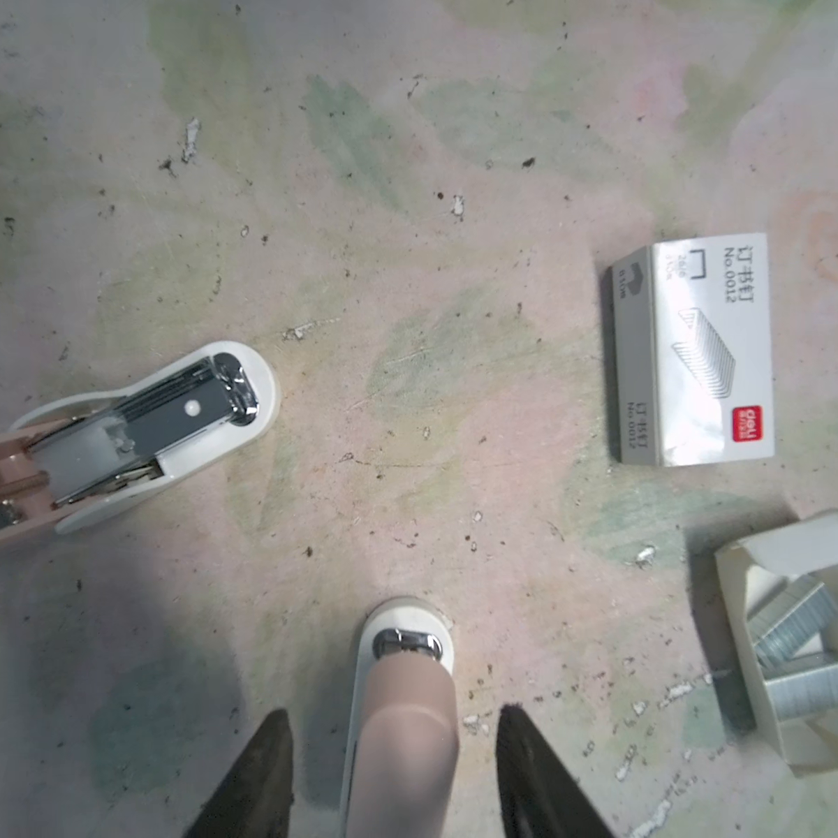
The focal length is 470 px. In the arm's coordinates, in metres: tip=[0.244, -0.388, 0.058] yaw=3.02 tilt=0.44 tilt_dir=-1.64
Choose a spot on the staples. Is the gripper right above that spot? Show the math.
Staples: pixel (797, 654)
Spot straight below the gripper: (391, 648)
Error right in the image ≈ 0.120 m
Error up in the image ≈ -0.006 m
Image right, in the arm's axes = (cos(yaw), sin(yaw)) = (cos(3.02), sin(3.02)) = (-0.993, 0.121)
Image up, in the arm's axes = (-sin(yaw), cos(yaw)) = (-0.121, -0.993)
Move = error right * image right + error up * image up = 0.120 * (-0.993, 0.121) + (-0.006) * (-0.121, -0.993) = (-0.118, 0.020) m
Goal = tip + move = (0.244, -0.388) + (-0.118, 0.020) = (0.126, -0.368) m
Distance to move = sqrt((-0.118)^2 + 0.020^2) = 0.120 m
Lined up (within 0.02 m)? 0.120 >= 0.02, so no
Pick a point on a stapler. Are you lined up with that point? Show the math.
Stapler: pixel (144, 428)
Spot straight below the gripper: (391, 648)
Error right in the image ≈ -0.067 m
Error up in the image ≈ 0.057 m
Image right, in the arm's axes = (cos(yaw), sin(yaw)) = (cos(3.02), sin(3.02)) = (-0.993, 0.121)
Image up, in the arm's axes = (-sin(yaw), cos(yaw)) = (-0.121, -0.993)
Move = error right * image right + error up * image up = -0.067 * (-0.993, 0.121) + 0.057 * (-0.121, -0.993) = (0.060, -0.065) m
Goal = tip + move = (0.244, -0.388) + (0.060, -0.065) = (0.304, -0.453) m
Distance to move = sqrt(0.060^2 + (-0.065)^2) = 0.088 m
Lined up (within 0.02 m)? 0.088 >= 0.02, so no
